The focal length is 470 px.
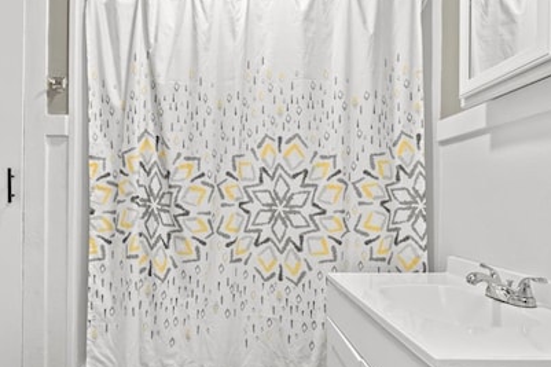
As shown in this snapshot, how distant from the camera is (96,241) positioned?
1.88 m

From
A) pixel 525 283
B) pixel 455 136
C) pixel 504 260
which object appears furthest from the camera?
pixel 455 136

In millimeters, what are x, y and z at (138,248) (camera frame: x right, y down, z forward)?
(-561, 265, 1877)

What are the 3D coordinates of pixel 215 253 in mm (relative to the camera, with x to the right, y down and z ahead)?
(-255, 296, 1943)

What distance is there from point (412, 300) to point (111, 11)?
5.36 feet

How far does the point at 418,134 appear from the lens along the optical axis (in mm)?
1922

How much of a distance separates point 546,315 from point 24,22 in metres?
2.05

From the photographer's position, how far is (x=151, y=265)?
1916 millimetres

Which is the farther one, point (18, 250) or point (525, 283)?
point (18, 250)

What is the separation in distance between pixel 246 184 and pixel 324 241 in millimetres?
398

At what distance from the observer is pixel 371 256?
1.92m

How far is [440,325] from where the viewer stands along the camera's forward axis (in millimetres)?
996

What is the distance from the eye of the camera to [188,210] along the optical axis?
1932 millimetres

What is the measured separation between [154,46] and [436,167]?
124cm

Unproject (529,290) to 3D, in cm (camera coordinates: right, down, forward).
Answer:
(65, 28, 122)

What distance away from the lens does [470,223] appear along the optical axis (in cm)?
166

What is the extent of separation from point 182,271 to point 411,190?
0.99m

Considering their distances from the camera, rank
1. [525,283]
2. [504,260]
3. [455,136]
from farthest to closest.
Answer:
1. [455,136]
2. [504,260]
3. [525,283]

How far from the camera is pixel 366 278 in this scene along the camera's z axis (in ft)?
5.35

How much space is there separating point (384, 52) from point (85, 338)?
1731mm

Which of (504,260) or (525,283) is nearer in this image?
(525,283)

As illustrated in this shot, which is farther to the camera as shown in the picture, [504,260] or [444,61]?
[444,61]

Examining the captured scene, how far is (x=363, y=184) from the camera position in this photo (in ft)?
6.37
